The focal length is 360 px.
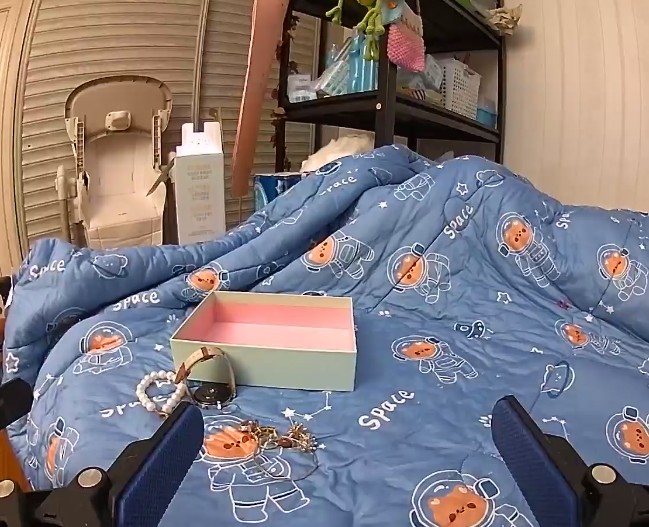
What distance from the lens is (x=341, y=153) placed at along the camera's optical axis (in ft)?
3.164

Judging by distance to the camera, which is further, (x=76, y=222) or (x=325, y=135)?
(x=325, y=135)

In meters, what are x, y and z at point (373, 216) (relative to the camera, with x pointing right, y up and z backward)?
(0.078, 0.076, -0.566)

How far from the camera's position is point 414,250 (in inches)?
21.93

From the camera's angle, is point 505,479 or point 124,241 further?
point 124,241

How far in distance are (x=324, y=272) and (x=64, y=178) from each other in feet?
3.971

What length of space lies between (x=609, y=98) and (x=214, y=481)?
1.580 metres

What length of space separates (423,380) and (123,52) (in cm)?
171.9

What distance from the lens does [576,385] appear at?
0.319 meters

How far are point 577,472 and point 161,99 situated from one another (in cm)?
168.2

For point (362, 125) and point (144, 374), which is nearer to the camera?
point (144, 374)

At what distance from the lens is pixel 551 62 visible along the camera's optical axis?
42.69 inches

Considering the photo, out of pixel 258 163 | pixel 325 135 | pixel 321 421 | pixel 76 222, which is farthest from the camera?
pixel 325 135

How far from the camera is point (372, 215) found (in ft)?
1.862

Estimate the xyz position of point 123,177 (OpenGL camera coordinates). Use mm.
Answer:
(-867, 385, -1347)

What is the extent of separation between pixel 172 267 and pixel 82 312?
162mm

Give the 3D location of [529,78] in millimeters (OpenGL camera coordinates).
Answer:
(834, 807, -1184)

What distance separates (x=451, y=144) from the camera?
152.7 cm

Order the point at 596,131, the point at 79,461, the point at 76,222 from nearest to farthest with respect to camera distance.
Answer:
the point at 79,461 → the point at 596,131 → the point at 76,222

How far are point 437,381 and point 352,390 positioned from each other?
95mm

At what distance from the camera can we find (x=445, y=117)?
3.364 feet

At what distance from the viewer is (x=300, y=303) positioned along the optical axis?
0.487 meters

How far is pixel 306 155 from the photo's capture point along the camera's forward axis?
2088 mm
